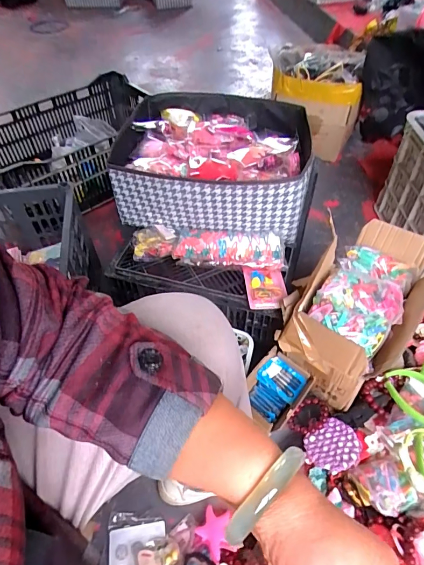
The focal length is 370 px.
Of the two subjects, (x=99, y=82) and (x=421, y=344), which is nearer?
(x=421, y=344)

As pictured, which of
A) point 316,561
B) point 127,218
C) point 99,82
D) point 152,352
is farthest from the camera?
point 99,82

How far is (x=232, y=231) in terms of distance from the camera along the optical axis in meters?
0.808

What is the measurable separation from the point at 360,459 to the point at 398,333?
0.237 metres

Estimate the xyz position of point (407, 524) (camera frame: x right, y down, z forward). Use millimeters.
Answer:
(310, 384, 584)

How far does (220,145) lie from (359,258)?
397 mm

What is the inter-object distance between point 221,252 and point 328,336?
278 millimetres

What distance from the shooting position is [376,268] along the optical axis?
2.447 ft

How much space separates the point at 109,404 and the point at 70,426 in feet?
0.136

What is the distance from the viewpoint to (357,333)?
0.605 meters

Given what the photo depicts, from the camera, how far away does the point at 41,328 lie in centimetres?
24.9

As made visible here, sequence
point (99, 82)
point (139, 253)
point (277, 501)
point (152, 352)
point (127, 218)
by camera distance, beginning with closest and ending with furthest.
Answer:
point (277, 501)
point (152, 352)
point (139, 253)
point (127, 218)
point (99, 82)

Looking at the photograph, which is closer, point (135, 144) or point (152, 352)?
point (152, 352)

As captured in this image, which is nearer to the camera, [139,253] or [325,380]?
[325,380]

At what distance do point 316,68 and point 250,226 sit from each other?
801 millimetres

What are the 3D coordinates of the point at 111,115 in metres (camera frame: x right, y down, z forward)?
(-0.429, -0.712, 1.572)

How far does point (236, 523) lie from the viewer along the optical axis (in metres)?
0.233

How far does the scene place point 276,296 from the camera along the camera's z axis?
0.720m

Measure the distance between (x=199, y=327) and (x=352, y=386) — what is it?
415 millimetres

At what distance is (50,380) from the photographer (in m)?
0.268

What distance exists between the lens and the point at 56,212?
93.0 centimetres

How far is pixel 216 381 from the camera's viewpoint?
0.890ft

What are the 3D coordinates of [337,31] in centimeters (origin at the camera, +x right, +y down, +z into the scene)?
(61.5, -123.4, 180.7)
